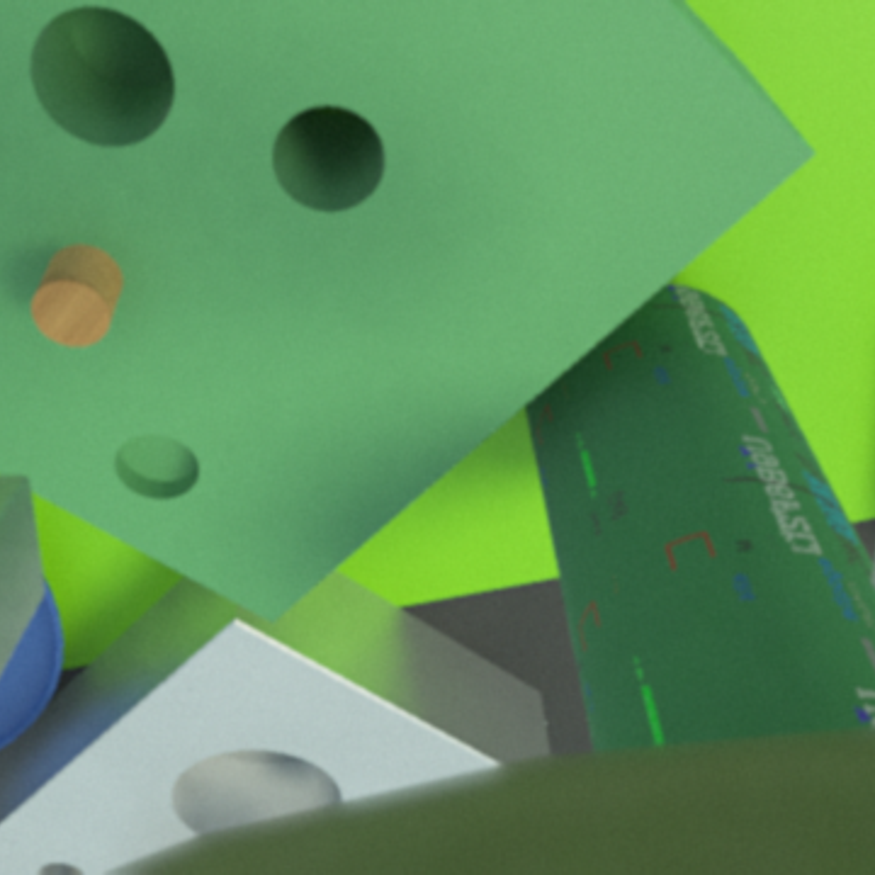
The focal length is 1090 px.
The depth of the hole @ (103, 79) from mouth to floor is 1.0 inches.
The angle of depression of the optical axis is 52 degrees.
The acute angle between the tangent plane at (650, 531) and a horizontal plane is 90 degrees.
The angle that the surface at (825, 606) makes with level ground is 90 degrees.
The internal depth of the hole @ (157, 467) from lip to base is 0.2 inches.
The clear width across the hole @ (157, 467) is 0.6 inches.
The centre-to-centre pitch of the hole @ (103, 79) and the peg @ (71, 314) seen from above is 1.4 inches.
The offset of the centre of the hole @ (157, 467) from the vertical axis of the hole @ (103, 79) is 3.0 inches.
